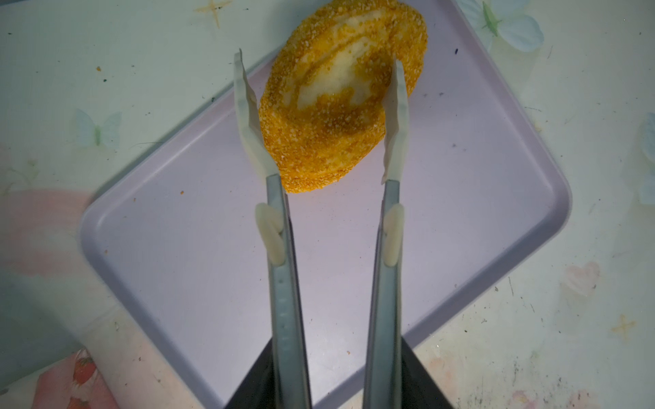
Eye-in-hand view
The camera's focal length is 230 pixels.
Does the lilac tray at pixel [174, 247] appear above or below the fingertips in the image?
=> above
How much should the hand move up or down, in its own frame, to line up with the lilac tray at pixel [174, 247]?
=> down by 1.3 inches
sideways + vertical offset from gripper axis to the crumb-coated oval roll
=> left by 0.2 inches / up by 2.9 inches
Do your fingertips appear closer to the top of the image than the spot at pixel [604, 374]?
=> yes
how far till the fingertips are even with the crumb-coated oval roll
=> around 4.3 inches
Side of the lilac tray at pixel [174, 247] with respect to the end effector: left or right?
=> left
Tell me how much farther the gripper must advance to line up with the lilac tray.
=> around 4.5 inches
